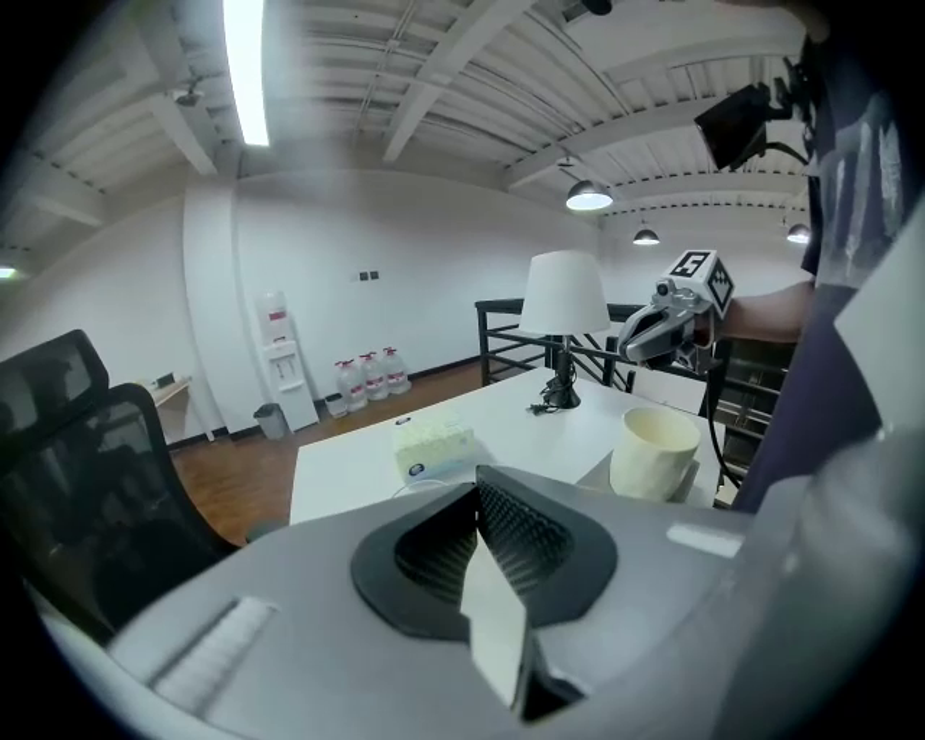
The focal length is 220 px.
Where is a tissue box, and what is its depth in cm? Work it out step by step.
Location: (431, 442)
Endpoints: (393, 452), (473, 436)
Apparent span = √((473 - 393)² + (452 - 436)²) = 82 px
Actual span ≈ 12.8 cm
Distance from the camera = focal length × actual span / apparent span = 220 × 12.8 / 82 = 34.3 cm
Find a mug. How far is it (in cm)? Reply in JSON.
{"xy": [643, 451], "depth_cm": 16.3}
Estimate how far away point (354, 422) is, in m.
1.945
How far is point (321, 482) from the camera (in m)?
0.325
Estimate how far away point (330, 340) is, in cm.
215.3
